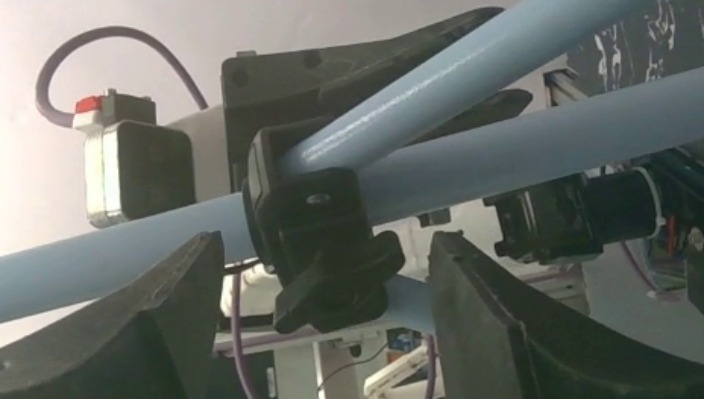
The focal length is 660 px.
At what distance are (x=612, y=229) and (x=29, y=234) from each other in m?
0.788

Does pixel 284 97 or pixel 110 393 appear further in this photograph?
pixel 284 97

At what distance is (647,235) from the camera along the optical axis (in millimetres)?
592

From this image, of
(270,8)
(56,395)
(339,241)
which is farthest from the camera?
(270,8)

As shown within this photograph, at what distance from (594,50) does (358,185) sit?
0.621m

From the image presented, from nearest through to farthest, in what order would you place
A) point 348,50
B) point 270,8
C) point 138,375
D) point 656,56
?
point 138,375 → point 348,50 → point 656,56 → point 270,8

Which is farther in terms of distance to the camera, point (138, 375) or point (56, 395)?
point (138, 375)

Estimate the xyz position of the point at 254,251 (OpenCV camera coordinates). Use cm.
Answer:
(-2.6, 1.3, 17.4)

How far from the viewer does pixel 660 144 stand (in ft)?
0.538

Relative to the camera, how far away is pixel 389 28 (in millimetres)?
836

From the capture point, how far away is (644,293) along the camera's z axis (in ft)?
2.305

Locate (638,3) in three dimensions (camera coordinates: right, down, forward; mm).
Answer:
(51, -35, 116)

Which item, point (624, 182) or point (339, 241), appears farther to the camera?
point (624, 182)

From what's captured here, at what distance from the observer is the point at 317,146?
0.149 meters

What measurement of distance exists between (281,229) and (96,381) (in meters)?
0.090

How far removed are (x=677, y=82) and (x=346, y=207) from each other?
8.8cm

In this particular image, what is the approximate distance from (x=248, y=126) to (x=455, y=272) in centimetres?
18.1

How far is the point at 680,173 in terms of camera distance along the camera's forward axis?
55.1cm

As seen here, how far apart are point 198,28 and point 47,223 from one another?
36.9 centimetres

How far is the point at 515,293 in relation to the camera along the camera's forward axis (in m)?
0.102

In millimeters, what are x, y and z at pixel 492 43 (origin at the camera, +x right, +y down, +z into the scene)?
(27, -31, 127)

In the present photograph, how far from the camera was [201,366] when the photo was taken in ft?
0.405

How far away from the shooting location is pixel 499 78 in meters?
0.130
